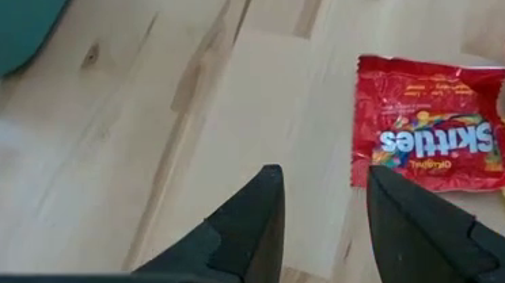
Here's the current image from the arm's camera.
- Suppose a fan blew on the red wrapper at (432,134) from the side that faces away from the centre of the picture. Which way would it get pushed, left or right?
- Left.
- Would the red wrapper sit on the right once the photo is rotated through 180 degrees?
- No.
